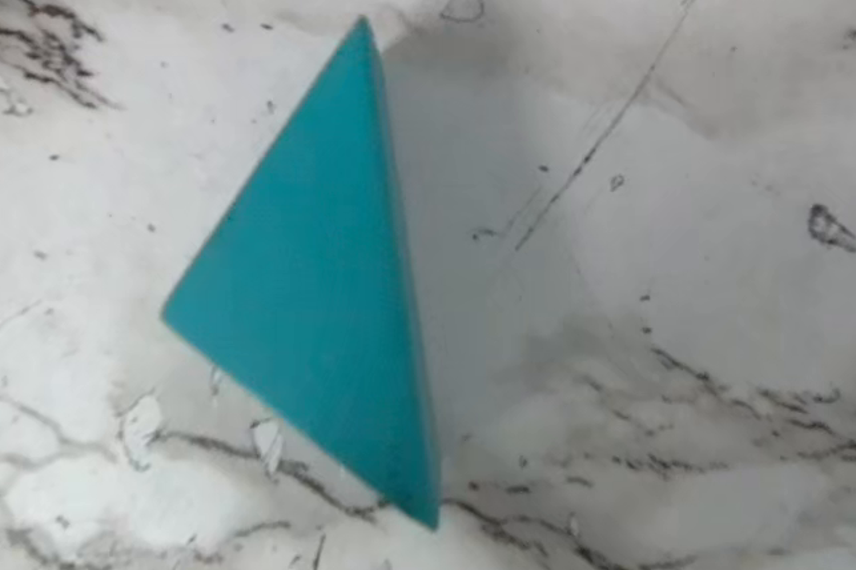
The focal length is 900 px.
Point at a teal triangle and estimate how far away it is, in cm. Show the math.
Position in the image: (293, 296)
Edge pixels: (165, 307), (409, 272)
Span in pixels = sqrt((409 - 165)^2 + (307 - 272)^2) = 246 px
True span ≈ 2.8 cm
Depth = focal length * true span / span in pixels = 900 * 2.8 / 246 = 10.2 cm
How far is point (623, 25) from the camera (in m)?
0.136
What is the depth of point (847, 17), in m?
0.138
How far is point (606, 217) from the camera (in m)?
0.135
